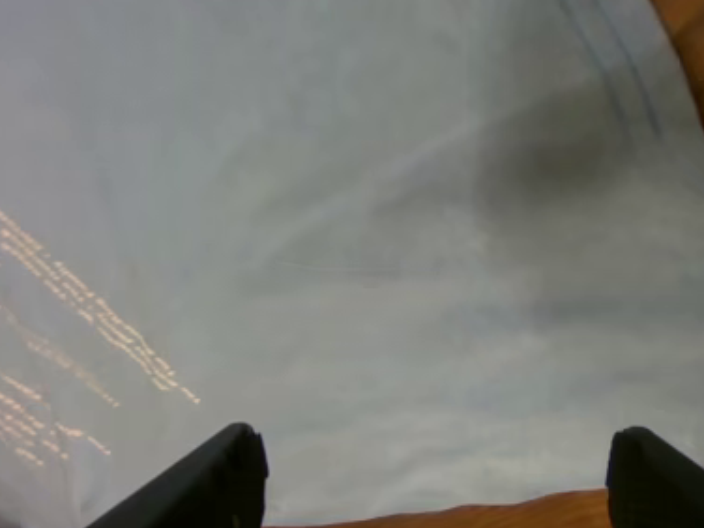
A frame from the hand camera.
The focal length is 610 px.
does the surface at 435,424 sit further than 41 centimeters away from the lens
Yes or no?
no
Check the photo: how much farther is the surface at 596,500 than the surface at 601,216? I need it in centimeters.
about 8.2 centimeters
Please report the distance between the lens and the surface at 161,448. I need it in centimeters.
about 36.2 centimeters
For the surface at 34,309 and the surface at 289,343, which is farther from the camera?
the surface at 34,309
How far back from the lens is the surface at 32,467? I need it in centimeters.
about 46.6 centimeters
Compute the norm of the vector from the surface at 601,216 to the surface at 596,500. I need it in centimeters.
about 13.9 centimeters
